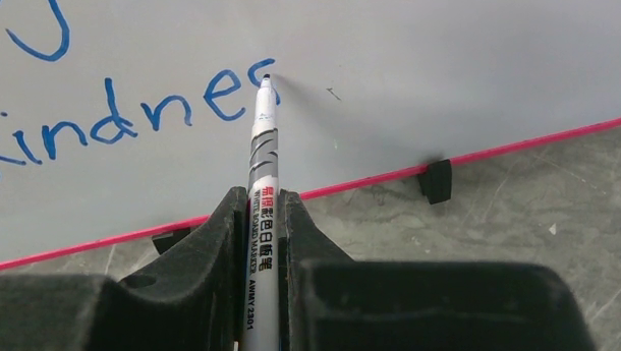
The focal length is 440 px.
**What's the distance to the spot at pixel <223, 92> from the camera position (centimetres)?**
It's roughly 19.5 centimetres from the lens.

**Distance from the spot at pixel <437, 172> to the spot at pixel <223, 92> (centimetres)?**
It's about 13.0 centimetres.

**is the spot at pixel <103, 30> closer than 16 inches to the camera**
Yes.

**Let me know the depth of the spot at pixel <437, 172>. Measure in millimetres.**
Close to 254 millimetres.

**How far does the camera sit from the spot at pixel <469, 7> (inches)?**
Around 7.3 inches.

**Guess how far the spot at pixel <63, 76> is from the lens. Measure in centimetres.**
17.6 centimetres, roughly.

